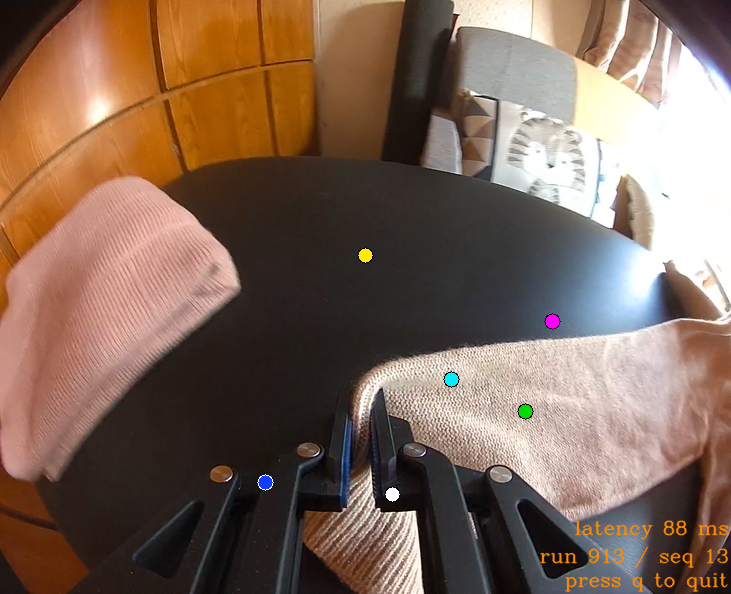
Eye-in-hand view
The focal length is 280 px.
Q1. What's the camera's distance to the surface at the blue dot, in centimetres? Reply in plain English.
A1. 6.2 cm from the camera.

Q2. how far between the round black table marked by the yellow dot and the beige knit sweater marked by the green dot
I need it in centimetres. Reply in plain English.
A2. Estimated: 16.1 cm.

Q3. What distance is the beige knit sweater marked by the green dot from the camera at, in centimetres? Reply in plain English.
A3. Estimated at 12.7 cm.

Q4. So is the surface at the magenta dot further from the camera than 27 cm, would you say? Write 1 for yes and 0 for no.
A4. 0

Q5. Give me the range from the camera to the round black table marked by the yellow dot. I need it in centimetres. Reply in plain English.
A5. Around 22.1 cm.

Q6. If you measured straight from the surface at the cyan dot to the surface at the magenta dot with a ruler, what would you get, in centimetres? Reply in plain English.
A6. Straight line: 10.9 cm.

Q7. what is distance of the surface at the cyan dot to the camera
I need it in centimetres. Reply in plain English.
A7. Roughly 13.9 cm.

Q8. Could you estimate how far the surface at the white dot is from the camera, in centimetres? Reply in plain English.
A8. Approximately 6.6 cm.

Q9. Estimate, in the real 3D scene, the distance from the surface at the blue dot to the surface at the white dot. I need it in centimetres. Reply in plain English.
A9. About 3.4 cm, straight-line.

